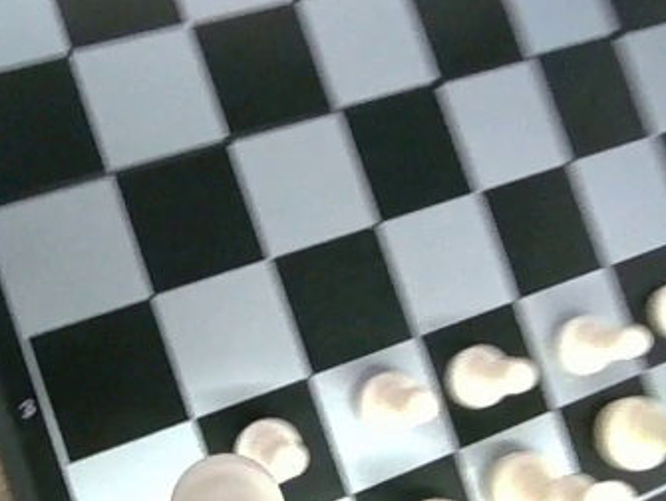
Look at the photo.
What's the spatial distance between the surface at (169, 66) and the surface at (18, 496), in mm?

112

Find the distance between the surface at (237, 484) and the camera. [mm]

99

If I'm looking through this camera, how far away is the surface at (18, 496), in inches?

6.7

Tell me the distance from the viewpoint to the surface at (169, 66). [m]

0.199

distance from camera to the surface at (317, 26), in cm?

21.5

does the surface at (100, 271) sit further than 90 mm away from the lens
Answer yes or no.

yes

